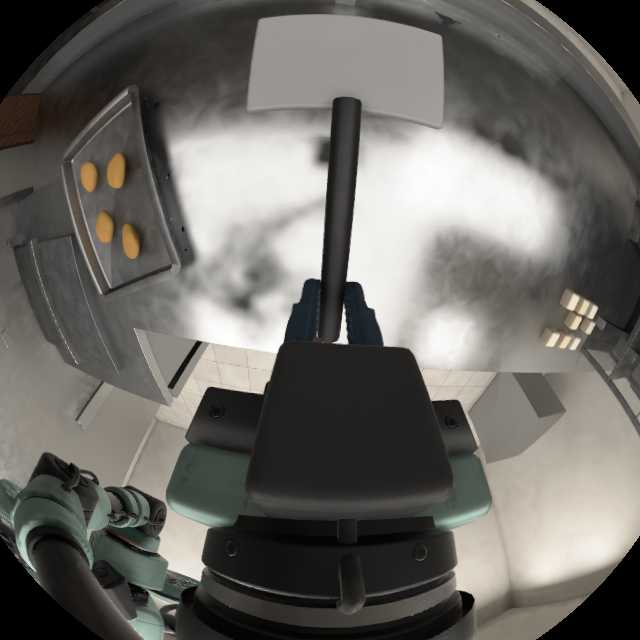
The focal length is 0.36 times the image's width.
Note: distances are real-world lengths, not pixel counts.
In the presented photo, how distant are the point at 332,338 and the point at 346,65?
0.197m

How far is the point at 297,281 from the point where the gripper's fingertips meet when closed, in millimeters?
312

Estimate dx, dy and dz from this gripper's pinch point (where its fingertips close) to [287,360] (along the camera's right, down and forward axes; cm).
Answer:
(-1.6, 2.9, -12.2)

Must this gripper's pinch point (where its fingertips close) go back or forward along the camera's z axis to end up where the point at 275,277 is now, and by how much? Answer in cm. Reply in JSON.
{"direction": "forward", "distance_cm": 29.9}

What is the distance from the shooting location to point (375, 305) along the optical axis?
0.491 metres

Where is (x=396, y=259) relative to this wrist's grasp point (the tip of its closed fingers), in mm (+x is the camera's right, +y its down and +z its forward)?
(142, -98, 265)

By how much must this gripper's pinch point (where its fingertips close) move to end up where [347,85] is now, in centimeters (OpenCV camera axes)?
(0.8, -12.4, -7.6)

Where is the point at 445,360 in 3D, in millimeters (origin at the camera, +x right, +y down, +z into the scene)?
(347, 112, 573)

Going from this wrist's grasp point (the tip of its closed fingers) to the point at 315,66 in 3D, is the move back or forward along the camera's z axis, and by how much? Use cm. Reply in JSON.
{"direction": "back", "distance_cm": 8.4}

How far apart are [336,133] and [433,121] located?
0.067m

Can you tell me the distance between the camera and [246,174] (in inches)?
13.87

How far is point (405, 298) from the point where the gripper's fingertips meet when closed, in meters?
0.358

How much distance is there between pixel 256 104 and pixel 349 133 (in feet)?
0.214

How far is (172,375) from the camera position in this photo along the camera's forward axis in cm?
85.8

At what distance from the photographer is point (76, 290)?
0.449 m

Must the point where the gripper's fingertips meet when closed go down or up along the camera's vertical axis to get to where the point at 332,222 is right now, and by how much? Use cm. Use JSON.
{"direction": "up", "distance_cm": 3.7}

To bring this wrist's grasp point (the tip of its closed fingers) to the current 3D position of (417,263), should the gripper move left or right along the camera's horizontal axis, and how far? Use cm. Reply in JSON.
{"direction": "right", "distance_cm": 18.8}

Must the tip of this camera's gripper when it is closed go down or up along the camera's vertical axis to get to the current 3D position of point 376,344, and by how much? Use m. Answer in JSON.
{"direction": "down", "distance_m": 0.032}

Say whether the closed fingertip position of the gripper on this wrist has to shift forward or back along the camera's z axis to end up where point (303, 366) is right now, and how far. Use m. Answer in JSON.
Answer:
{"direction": "back", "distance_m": 0.123}

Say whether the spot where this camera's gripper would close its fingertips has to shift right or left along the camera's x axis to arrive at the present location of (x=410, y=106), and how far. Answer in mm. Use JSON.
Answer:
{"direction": "right", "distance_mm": 48}
